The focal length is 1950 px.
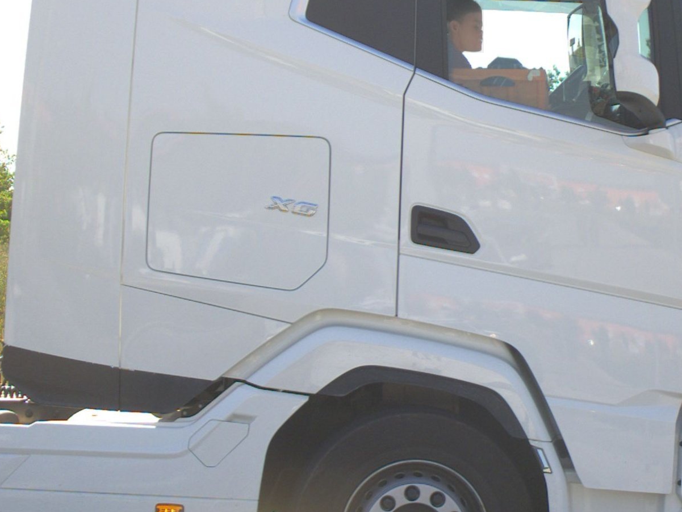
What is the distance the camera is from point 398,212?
297 inches

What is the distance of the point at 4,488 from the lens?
25.1 ft

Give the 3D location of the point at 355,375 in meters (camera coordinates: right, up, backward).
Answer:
(0.06, -0.46, -7.57)

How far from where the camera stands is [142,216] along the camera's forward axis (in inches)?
301

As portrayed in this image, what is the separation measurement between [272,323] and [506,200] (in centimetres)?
105

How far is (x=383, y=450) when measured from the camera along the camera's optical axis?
761 cm

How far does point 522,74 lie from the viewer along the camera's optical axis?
294 inches

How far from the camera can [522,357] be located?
24.7 ft

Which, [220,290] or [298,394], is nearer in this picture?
[220,290]

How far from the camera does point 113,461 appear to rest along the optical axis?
765 cm

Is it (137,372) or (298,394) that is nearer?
(137,372)

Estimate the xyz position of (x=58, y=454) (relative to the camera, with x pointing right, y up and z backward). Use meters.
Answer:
(-1.11, -0.77, -7.65)

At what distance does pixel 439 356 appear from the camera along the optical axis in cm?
753

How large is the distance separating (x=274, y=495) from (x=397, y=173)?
4.42 ft

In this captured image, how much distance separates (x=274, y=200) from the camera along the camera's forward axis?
758cm

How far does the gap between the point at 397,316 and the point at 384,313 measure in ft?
0.18

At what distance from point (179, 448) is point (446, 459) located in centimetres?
127

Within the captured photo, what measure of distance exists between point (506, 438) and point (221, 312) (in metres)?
1.22

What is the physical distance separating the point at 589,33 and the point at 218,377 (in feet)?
6.40

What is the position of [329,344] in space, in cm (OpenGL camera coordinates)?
(-5, -34, -767)
